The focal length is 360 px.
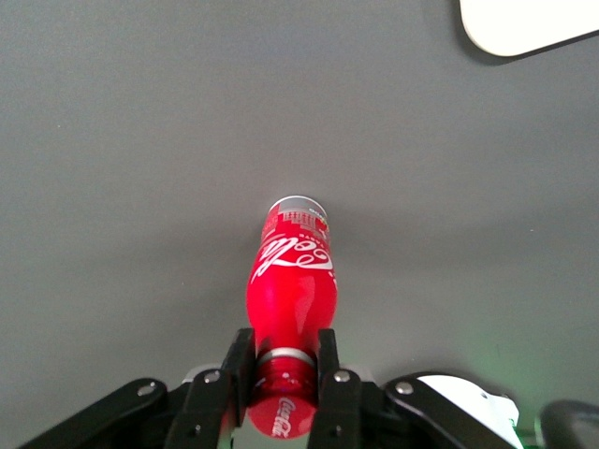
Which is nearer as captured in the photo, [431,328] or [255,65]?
[255,65]

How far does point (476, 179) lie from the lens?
29.1 cm

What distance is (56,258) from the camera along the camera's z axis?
0.303 meters

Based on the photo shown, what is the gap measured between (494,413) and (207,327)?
291 millimetres

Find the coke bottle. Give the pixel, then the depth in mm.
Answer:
(291, 289), 173 mm

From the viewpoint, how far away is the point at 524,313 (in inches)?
13.53

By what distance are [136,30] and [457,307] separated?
1.133ft

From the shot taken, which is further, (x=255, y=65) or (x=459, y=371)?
(x=459, y=371)

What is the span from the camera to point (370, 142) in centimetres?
27.6

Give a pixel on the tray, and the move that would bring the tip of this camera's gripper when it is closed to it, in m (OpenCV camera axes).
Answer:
(524, 24), offset (0.161, -0.191, 0.090)

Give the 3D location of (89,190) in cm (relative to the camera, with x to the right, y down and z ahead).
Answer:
(-16.9, -2.7, 28.2)

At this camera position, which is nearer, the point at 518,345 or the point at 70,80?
the point at 70,80

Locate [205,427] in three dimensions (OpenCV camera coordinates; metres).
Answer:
(-0.024, 0.049, 0.086)

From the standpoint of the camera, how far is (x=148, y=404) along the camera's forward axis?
3.96 inches

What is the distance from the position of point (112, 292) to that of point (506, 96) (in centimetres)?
36.0

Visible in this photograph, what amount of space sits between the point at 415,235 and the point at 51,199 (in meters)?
0.298

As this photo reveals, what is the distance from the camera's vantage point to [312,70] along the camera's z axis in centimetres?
25.5

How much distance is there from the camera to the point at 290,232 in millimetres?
223

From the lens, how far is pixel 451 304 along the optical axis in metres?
0.336
